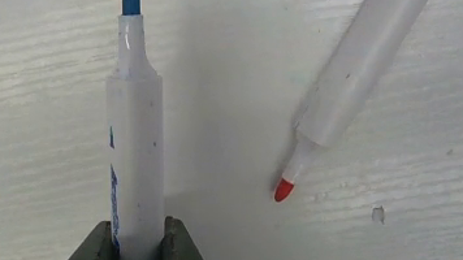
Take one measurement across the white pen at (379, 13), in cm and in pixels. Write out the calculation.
Actual size ≈ 1.3 cm
Opposite edges: (363, 3), (407, 31)
Apparent size = √((407 - 363)² + (31 - 3)²) = 52 px
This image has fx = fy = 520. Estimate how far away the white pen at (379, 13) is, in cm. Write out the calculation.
Distance from the camera = focal length × actual size / apparent size = 520 × 1.3 / 52 = 13.0 cm
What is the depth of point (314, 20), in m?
0.14
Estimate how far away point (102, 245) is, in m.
0.12
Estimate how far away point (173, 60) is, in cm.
14.6
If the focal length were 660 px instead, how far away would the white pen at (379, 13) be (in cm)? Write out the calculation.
Distance from the camera = focal length × actual size / apparent size = 660 × 1.3 / 52 = 16.5 cm
